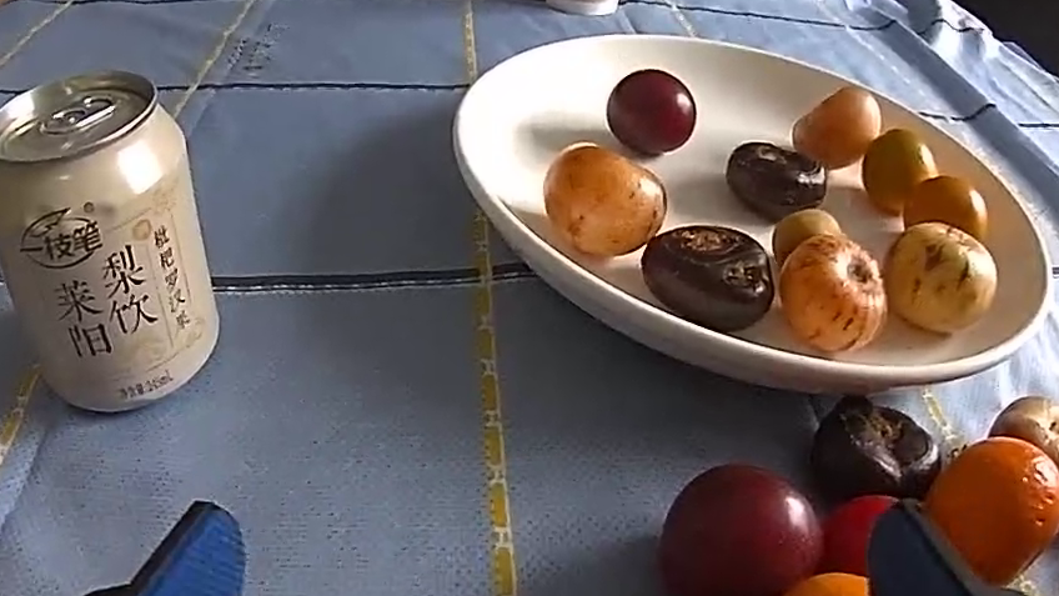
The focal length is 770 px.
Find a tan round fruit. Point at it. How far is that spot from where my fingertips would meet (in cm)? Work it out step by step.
Where the fingertips would meet: pixel (552, 498), depth ~ 13.1 cm
Tan round fruit: pixel (602, 204), depth ~ 25.6 cm
Ahead = object depth - fingertip depth = 25.6 - 13.1 = 12.5 cm
Right of the fingertips ~ 1.6 cm
Down from the fingertips ~ -6.6 cm
Straight-line distance = sqrt(ahead**2 + right**2 + down**2) = sqrt(12.5**2 + 1.6**2 + (-6.6)**2) = 14.2 cm
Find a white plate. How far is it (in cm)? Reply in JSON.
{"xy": [540, 103], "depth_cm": 34.9}
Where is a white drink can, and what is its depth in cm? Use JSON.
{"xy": [89, 204], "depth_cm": 16.7}
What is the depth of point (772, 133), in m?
0.38
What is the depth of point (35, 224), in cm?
16.2
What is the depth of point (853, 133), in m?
0.33
